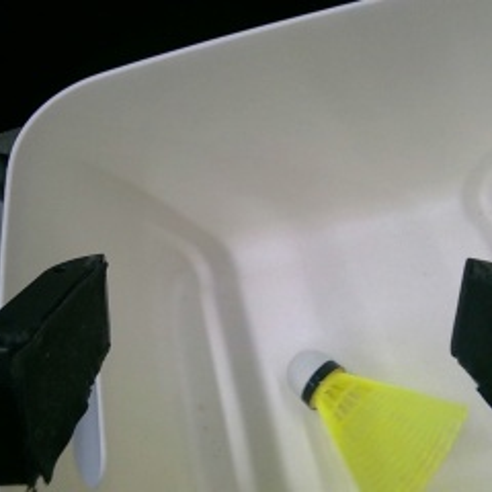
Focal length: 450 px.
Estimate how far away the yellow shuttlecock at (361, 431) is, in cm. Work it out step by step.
Physical size: about 4.3 cm
Edges: (348, 467), (381, 381)
Size in pixels = sqrt((381 - 348)^2 + (467 - 381)^2) = 92 px
Distance from the camera = focal length * physical size / size in pixels = 450 * 4.3 / 92 = 21.0 cm
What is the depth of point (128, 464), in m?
0.17
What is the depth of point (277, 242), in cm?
28.1
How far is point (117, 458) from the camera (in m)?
0.17
